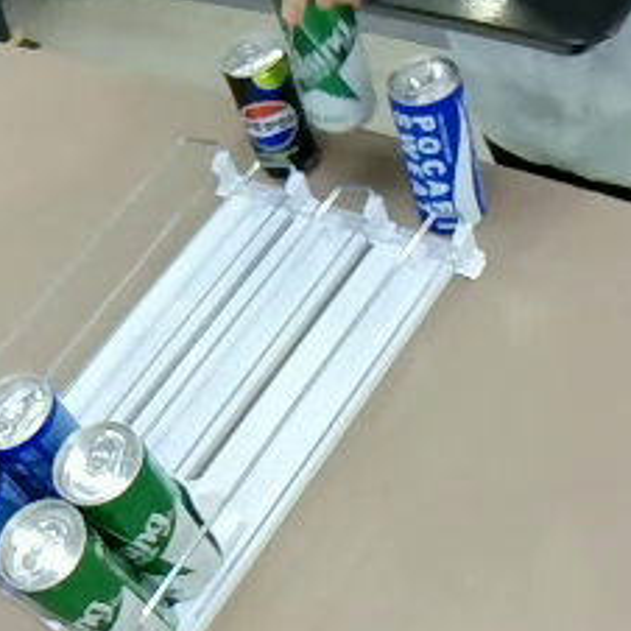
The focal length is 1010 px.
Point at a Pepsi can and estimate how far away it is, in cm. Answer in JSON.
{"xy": [258, 68], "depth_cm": 73.1}
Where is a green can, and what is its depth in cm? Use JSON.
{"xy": [54, 557], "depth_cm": 49.8}
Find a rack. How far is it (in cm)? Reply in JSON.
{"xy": [252, 305], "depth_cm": 74.2}
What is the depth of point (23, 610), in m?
0.654
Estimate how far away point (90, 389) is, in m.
0.738
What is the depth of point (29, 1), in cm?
288.9
